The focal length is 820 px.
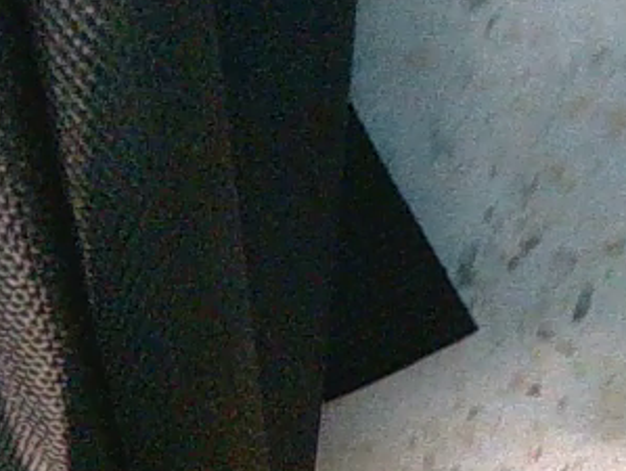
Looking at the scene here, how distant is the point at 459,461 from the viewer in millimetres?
118

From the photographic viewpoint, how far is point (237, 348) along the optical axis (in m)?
0.09

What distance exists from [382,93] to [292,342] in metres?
0.04

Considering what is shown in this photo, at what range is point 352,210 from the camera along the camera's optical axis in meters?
0.12

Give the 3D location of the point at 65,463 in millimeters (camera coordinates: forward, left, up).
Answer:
(93, 29, -27)

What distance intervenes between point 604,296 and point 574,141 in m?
0.02

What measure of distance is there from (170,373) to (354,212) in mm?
40

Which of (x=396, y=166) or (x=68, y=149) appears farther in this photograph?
(x=396, y=166)

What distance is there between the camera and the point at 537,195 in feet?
0.36

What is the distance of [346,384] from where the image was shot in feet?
0.40

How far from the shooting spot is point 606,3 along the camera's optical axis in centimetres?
10.5

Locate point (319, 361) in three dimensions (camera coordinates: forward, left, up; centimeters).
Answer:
(11.5, -0.1, -1.8)

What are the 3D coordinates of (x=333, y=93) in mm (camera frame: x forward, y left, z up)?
(110, -3, 19)

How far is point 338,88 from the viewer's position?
0.362ft

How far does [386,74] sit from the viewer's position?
0.12 m

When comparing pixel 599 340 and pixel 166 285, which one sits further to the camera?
pixel 599 340

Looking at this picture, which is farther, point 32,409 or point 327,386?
point 327,386

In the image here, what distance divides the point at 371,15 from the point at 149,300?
5.2 cm

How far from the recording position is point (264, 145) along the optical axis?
0.11 m

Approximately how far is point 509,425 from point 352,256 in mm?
33

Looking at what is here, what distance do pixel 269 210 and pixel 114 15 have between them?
3.6 cm
